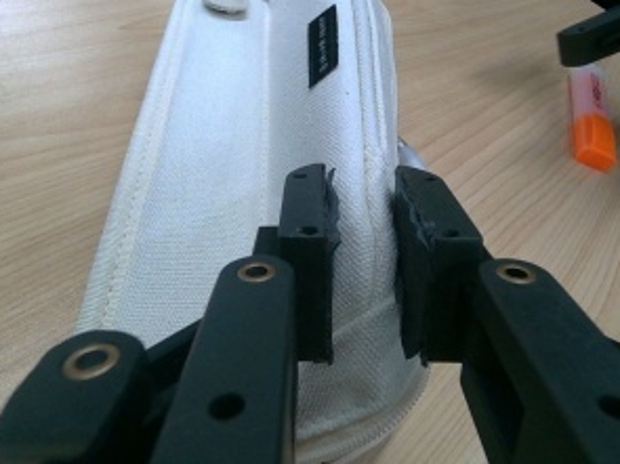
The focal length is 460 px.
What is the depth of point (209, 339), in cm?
6.1
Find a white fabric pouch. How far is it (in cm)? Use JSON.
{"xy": [272, 99], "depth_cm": 21.2}
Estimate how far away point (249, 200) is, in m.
0.19
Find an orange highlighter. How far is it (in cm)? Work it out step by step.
Position in the image: (593, 135)
Endpoints: (572, 119), (608, 116)
Span in pixels = √((608 - 572)² + (119 - 116)²) = 36 px
Real span ≈ 2.4 cm
Depth = focal length × real span / span in pixels = 460 × 2.4 / 36 = 30.7 cm
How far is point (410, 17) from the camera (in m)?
0.36
